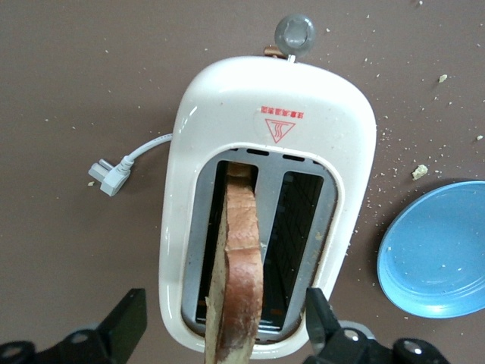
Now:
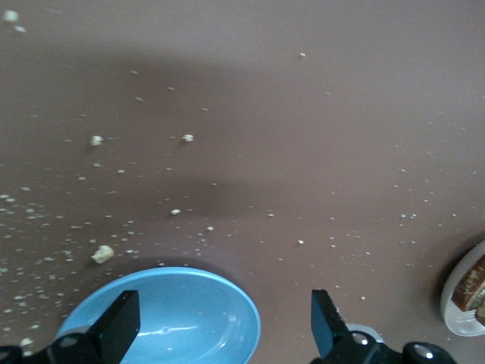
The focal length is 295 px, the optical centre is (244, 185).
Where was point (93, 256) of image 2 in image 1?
[413, 173]
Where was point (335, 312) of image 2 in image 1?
on the gripper
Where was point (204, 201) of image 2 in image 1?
out of view
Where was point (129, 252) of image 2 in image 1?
[436, 171]
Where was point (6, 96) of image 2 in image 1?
[396, 49]
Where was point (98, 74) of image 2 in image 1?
[457, 28]
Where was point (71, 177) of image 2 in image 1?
[416, 108]
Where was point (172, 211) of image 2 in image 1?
[477, 137]
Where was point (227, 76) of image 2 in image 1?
out of view
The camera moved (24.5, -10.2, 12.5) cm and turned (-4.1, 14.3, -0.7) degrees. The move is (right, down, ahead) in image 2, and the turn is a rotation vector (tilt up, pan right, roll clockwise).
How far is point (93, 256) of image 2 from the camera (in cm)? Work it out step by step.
In image 1: (413, 173)
Lens distortion: small
Without the rotation = (413, 173) rotated by (4.1, -14.3, 0.7) degrees = (327, 155)
Shift in x = 327 - 93 = 234 px
Pixels from centre = 327 - 244 = 83 px
Depth = (focal length × move right - pixels from centre × move ahead) / shift = (295 × 24.5 - 83 × 12.5) / 234 = (7227.5 - 1037.5) / 234 = 6190 / 234 = 26.5 cm
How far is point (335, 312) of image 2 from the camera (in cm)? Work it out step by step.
In image 1: it moves with the camera, so can't triangulate
Depth by eye ≈ 12.5 cm
